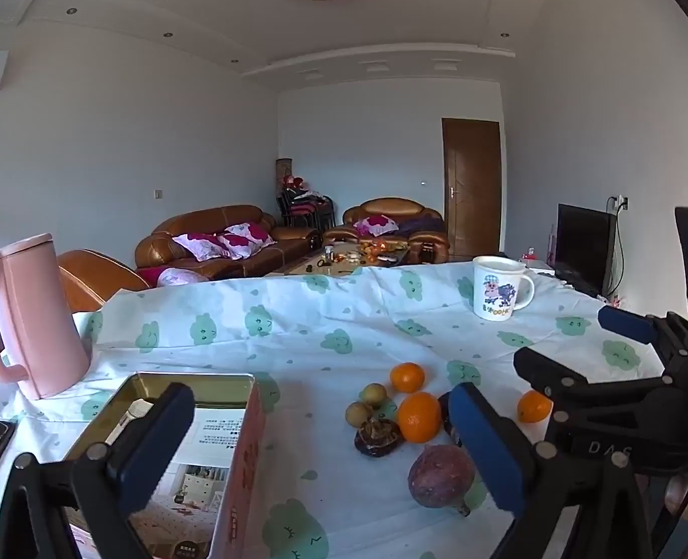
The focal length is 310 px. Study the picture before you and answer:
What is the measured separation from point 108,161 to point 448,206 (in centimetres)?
424.6

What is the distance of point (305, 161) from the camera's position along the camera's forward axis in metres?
4.665

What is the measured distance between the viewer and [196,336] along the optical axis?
0.442 meters

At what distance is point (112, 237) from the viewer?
208.1cm

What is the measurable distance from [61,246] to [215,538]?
2.574 m

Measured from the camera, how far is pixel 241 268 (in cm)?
245.6

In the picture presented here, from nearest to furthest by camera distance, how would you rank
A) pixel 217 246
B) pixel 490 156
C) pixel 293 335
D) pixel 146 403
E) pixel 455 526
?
pixel 455 526
pixel 146 403
pixel 293 335
pixel 217 246
pixel 490 156

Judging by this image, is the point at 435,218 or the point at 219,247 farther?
the point at 435,218

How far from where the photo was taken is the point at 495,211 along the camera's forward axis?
4.104m

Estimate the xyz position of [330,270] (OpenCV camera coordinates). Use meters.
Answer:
(-0.093, -0.057, 2.065)

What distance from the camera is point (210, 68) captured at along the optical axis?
2.930 metres

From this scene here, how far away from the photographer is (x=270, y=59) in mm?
3269

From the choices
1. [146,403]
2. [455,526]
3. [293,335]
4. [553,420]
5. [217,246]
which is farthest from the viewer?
[217,246]

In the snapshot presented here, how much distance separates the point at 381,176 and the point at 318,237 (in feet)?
4.653

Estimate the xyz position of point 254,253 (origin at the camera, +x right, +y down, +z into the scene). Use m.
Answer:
(-0.862, -0.259, 2.894)

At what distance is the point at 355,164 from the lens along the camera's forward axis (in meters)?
4.473

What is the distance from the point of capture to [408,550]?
142 mm

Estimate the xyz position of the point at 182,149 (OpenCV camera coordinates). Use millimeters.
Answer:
(-1709, -1446, 2790)

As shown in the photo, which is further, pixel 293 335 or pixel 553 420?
pixel 293 335

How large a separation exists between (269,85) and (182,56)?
177.8cm

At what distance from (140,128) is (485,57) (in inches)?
158.92

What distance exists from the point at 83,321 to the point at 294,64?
13.889 ft

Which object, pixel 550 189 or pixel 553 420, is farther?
pixel 550 189
